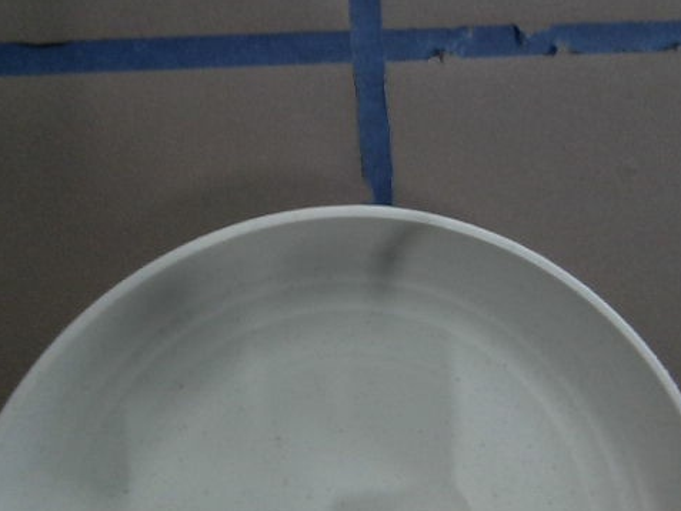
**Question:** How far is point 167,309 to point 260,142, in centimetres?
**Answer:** 5.6 centimetres

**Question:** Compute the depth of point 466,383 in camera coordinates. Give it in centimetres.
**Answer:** 19.7 centimetres

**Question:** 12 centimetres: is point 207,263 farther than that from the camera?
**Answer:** yes

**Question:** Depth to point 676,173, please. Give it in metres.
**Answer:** 0.209 metres

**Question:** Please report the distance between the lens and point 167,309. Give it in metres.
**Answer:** 0.177 metres

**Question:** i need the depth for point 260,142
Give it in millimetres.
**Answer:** 197 millimetres

